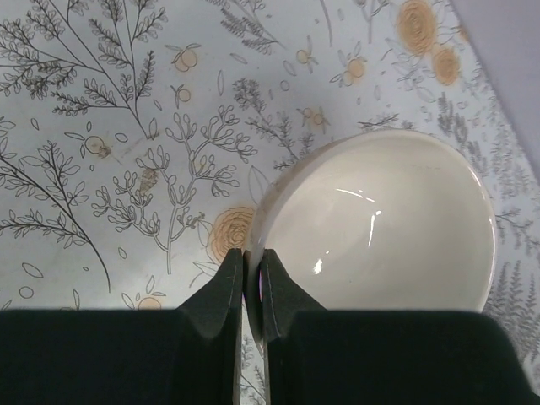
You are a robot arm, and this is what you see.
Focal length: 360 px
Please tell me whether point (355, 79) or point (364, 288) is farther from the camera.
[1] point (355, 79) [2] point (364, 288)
[1]
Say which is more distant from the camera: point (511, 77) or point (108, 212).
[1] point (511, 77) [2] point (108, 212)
[1]
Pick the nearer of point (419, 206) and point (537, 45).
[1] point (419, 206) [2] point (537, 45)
[1]
